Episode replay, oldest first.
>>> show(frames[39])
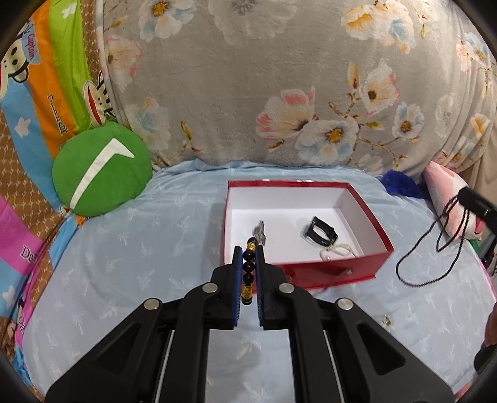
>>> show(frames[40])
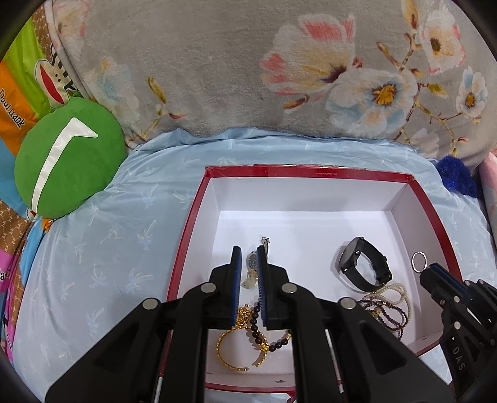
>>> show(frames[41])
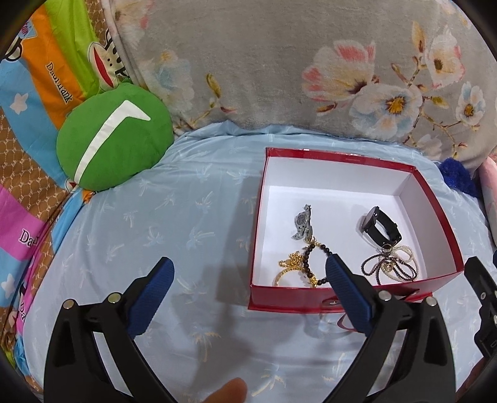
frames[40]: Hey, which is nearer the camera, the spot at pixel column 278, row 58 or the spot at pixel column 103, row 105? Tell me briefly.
The spot at pixel column 278, row 58 is nearer the lens.

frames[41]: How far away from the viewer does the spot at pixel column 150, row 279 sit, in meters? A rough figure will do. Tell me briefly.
0.08 m, roughly.

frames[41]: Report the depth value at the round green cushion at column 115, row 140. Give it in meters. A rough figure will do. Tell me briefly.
Approximately 0.39 m.

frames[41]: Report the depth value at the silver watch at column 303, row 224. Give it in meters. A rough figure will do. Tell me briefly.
Approximately 0.30 m.

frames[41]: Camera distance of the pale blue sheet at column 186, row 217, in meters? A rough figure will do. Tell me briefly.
It's about 0.34 m away.

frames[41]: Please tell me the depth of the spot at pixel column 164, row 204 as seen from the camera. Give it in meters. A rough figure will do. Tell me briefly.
Looks like 0.37 m.

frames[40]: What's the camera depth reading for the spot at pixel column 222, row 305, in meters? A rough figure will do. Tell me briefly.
Depth: 0.07 m.

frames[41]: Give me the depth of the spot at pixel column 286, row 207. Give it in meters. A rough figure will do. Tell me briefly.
It's about 0.35 m away.

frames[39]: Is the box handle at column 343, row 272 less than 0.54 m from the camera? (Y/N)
Y

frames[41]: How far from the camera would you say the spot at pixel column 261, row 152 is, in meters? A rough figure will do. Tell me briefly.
The spot at pixel column 261, row 152 sits about 0.46 m away.

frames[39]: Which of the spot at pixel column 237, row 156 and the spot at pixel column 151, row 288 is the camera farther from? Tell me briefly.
It's the spot at pixel column 237, row 156.

